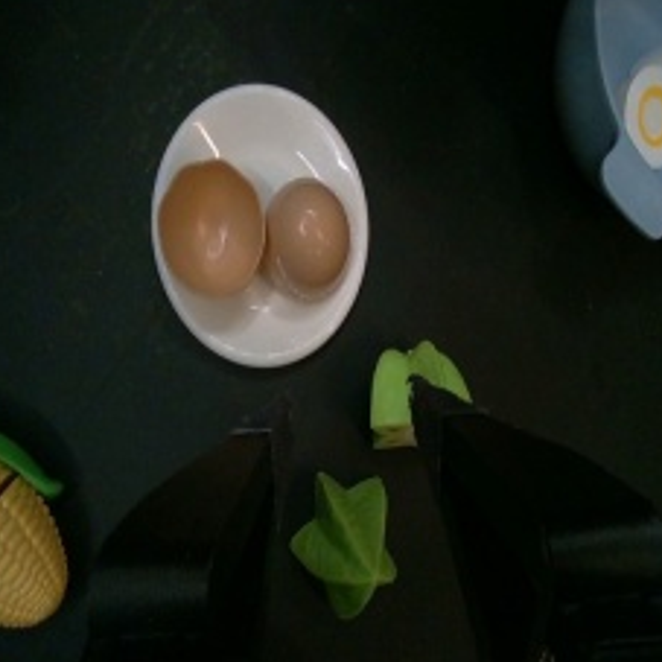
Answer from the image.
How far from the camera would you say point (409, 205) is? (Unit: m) I'd say 0.227 meters.
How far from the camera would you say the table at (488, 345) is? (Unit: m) I'd say 0.231 meters.
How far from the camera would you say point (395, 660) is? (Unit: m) I'd say 0.214 meters.
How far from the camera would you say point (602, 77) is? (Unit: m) I'd say 0.203 meters.
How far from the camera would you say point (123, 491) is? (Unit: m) I'd say 0.195 meters.
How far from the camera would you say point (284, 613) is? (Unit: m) I'd say 0.206 meters.
